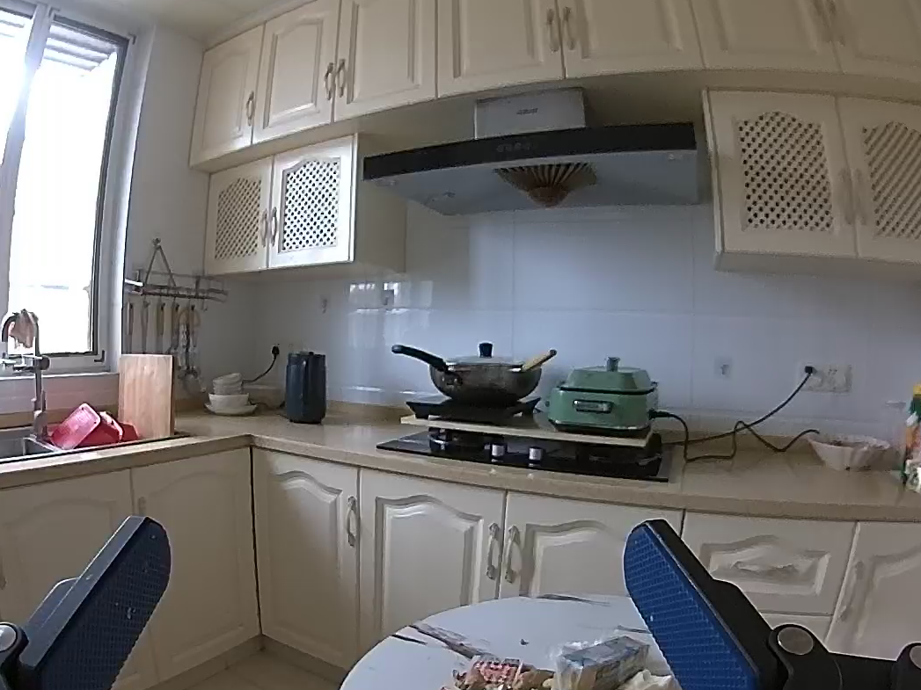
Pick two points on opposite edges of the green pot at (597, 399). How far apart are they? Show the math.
True size ~ 14.4 cm
Edge pixels: (601, 366), (601, 431)
Size in pixels = 431 - 366 = 65 px
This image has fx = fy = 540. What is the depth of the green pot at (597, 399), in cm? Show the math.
Distance = focal length * true size / size in pixels = 540 * 14.4 / 65 = 119.6 cm
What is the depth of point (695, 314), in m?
1.402
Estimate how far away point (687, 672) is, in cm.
8.5
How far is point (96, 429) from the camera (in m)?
1.302
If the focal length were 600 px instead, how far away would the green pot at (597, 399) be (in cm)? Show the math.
Distance = focal length * true size / size in pixels = 600 * 14.4 / 65 = 132.9 cm
